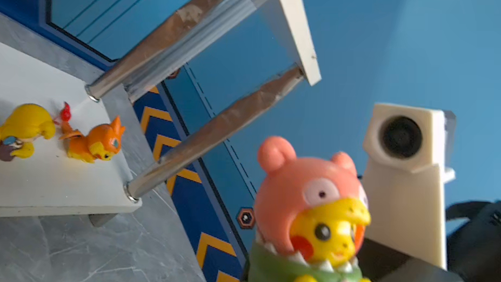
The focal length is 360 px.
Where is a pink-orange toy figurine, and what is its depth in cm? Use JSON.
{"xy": [305, 281], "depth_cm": 11.7}
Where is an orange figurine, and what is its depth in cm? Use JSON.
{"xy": [89, 148], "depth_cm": 40.5}
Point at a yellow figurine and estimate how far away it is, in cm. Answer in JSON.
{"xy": [31, 123], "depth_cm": 31.4}
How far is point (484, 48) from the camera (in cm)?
69.0
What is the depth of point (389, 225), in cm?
19.8
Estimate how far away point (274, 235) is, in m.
0.126
